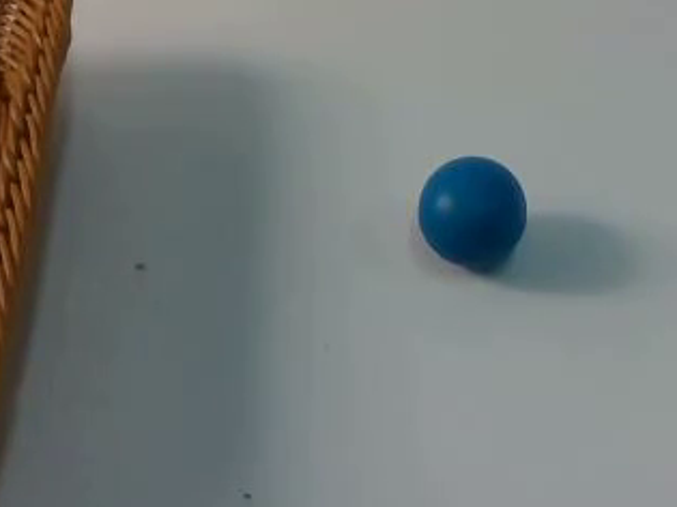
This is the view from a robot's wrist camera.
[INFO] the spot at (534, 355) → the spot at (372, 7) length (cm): 23
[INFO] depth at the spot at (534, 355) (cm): 49
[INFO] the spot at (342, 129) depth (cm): 59
